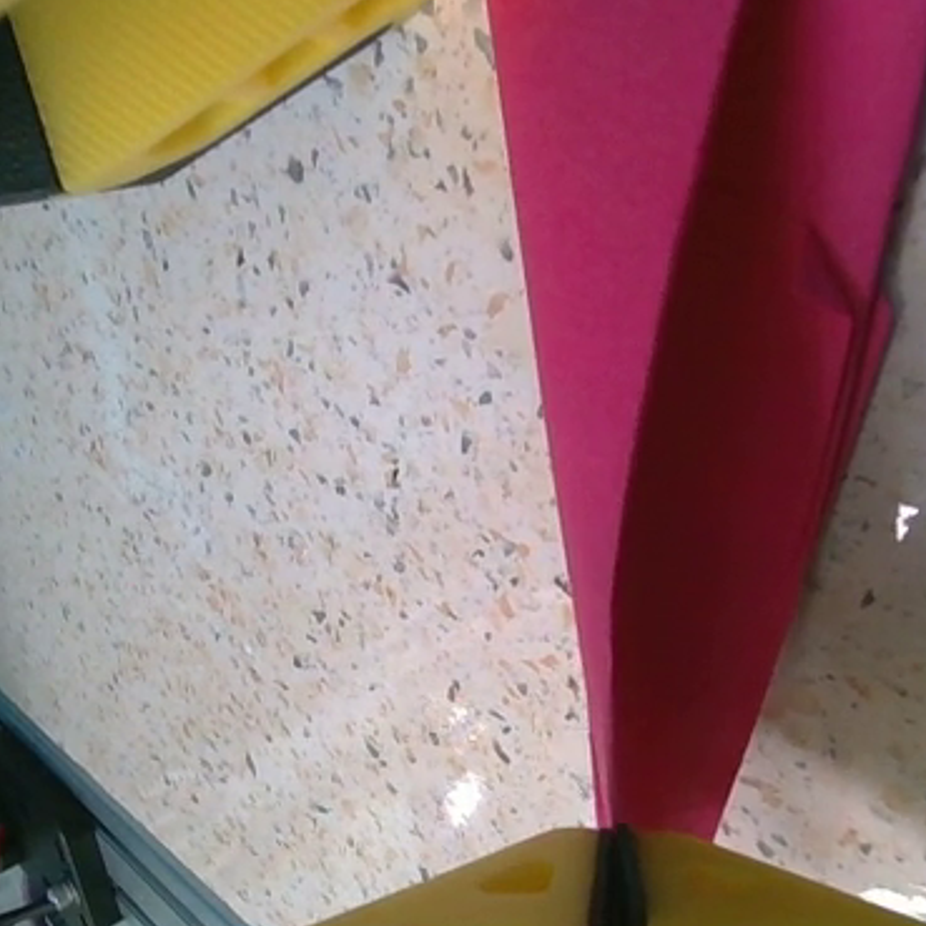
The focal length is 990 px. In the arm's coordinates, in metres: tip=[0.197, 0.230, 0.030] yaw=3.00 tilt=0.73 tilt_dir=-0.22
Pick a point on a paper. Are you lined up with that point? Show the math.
Paper: at (711, 63)
Spot straight below the gripper: (720, 789)
Offset right in the image ≈ -0.005 m
Offset up in the image ≈ 0.070 m
Image right, in the arm's axes = (cos(yaw), sin(yaw)) = (cos(3.00), sin(3.00)) = (-0.990, 0.141)
Image up, in the arm's axes = (-sin(yaw), cos(yaw)) = (-0.141, -0.990)
Move = offset right * image right + offset up * image up = -0.005 * (-0.990, 0.141) + 0.070 * (-0.141, -0.990) = (-0.005, -0.070) m
New position = tip + move = (0.197, 0.230) + (-0.005, -0.070) = (0.192, 0.160) m
Distance to move = sqrt((-0.005)^2 + (-0.070)^2) = 0.070 m
Lined up (within 0.02 m)? 0.070 >= 0.02, so no
